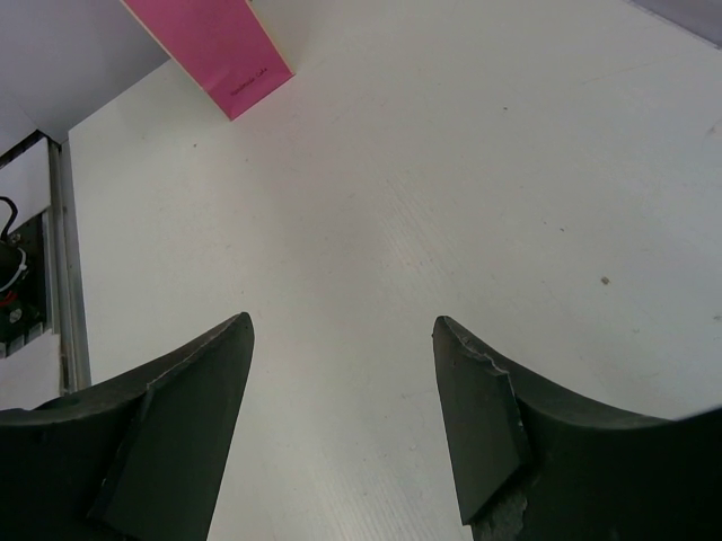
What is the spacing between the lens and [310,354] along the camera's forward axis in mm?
402

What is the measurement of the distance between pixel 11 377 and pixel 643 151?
727mm

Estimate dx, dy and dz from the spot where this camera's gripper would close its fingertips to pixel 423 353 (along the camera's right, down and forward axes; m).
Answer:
(0.058, 0.046, 0.216)

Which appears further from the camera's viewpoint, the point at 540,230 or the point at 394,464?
the point at 540,230

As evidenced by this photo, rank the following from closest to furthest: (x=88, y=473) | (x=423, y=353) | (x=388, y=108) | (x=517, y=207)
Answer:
(x=88, y=473)
(x=423, y=353)
(x=517, y=207)
(x=388, y=108)

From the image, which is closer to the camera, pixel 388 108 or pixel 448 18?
pixel 388 108

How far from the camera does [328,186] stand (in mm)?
486

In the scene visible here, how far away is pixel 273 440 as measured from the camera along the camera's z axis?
1.241 ft

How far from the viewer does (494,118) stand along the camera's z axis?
0.45 metres

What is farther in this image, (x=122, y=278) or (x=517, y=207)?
(x=122, y=278)

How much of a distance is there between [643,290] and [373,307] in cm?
21.3

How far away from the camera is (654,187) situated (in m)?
0.36

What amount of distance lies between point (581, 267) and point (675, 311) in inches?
2.75

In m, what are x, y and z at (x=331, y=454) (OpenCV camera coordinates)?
(-0.024, 0.143, 0.356)

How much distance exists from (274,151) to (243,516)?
1.305 feet

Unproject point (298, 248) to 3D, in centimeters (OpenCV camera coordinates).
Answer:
(-6.6, -3.0, 46.3)

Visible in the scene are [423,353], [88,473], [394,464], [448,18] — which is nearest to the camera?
[88,473]

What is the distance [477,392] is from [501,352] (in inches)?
10.43

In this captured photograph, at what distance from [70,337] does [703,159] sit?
680 millimetres

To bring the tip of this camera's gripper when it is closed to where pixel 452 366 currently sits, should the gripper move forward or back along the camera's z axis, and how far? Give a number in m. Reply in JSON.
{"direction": "back", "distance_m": 0.029}

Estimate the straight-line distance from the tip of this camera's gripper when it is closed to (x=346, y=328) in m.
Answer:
0.25

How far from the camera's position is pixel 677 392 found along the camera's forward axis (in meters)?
0.29

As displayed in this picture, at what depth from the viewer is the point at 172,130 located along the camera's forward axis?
0.65 meters

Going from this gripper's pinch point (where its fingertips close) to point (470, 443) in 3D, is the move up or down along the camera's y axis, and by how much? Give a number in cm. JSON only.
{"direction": "down", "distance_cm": 2.2}

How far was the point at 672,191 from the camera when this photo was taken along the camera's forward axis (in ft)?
1.15

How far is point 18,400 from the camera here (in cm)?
51.2

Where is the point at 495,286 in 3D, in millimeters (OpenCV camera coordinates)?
(112, 8, 369)
